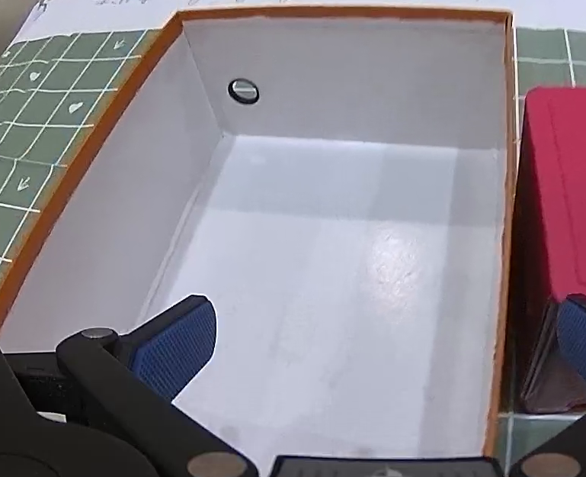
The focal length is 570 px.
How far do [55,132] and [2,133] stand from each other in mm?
72

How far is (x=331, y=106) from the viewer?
14.45 inches

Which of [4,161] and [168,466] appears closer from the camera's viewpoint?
[168,466]

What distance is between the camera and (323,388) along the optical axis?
296 millimetres

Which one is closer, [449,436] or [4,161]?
[449,436]

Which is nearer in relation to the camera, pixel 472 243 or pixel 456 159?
pixel 472 243

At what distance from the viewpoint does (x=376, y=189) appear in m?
0.360

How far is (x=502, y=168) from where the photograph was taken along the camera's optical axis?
34.7cm

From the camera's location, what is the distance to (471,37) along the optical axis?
289mm

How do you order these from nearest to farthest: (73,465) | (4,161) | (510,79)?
(73,465), (510,79), (4,161)

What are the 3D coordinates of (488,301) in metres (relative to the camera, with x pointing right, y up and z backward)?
(0.106, -0.036, -0.299)

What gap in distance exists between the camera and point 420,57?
31.2 centimetres

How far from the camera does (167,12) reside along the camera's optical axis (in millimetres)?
558

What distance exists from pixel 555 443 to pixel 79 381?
6.9 centimetres

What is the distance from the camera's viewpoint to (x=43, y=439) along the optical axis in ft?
0.217

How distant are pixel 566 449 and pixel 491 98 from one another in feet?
0.971

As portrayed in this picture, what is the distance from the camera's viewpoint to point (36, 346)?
0.250m

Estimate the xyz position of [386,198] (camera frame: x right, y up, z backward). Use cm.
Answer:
(5.9, 2.5, -35.4)

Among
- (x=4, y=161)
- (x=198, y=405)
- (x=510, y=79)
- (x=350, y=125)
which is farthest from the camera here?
(x=4, y=161)

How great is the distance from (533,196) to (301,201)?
0.181 metres

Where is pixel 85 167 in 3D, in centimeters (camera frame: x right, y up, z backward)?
(-10.7, 3.3, -27.6)

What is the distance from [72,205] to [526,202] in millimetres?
213

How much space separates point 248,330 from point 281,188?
102 millimetres
